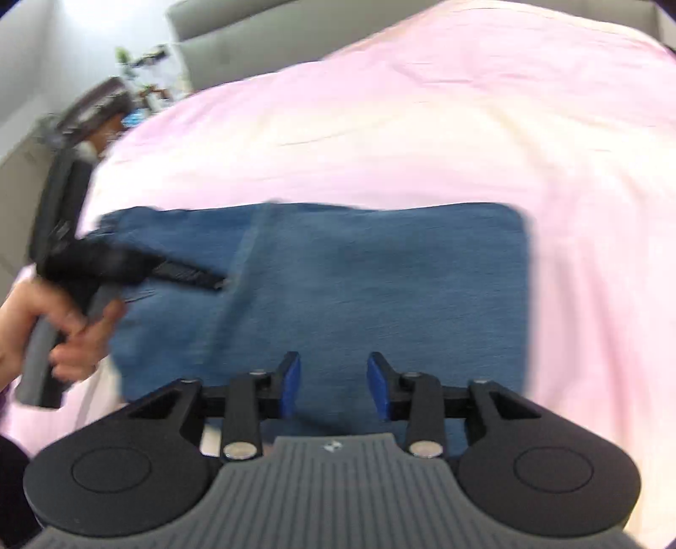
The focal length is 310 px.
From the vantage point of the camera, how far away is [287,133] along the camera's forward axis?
53.0 centimetres

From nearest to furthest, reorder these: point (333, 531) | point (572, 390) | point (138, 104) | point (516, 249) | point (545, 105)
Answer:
point (333, 531) → point (572, 390) → point (516, 249) → point (545, 105) → point (138, 104)

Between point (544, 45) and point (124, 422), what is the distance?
790 millimetres

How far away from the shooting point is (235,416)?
0.235ft

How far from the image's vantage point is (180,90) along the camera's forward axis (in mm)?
1333

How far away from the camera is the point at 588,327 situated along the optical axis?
0.682 feet

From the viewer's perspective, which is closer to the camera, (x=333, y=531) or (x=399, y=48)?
(x=333, y=531)

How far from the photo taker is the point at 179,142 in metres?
0.699

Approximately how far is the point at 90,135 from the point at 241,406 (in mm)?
2100

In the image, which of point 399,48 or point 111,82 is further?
point 111,82

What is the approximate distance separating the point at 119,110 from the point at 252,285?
192.2cm

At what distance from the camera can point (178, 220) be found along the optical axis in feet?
1.496

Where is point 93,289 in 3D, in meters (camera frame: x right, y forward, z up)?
(-0.173, 0.180, -0.002)

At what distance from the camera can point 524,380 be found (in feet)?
0.643

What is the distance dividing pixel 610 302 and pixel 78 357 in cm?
42.8

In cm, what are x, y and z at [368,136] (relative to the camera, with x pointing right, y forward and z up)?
(4.5, 45.2, 22.8)

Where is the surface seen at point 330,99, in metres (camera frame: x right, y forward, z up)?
(-0.017, 0.571, 0.375)

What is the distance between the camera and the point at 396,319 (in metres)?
0.256

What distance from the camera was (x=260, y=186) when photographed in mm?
455

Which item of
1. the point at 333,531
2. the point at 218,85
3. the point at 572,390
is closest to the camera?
the point at 333,531

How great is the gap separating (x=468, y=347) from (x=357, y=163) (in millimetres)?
299

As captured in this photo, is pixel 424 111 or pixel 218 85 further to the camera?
pixel 218 85

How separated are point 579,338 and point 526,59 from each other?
1.787ft
